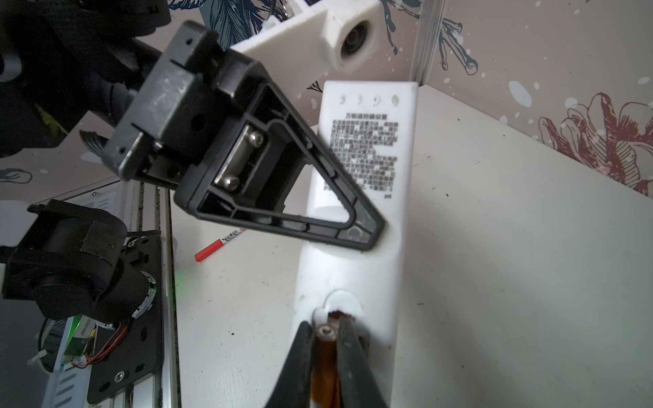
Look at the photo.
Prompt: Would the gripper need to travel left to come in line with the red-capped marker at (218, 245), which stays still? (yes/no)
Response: yes

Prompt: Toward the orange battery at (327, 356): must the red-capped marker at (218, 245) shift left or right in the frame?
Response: right

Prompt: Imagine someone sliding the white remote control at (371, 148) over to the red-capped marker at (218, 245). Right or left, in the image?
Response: left

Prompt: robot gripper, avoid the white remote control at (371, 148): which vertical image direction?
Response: down

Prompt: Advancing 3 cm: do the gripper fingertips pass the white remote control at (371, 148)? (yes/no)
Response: no

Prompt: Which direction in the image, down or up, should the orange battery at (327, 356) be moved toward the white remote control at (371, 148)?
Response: up

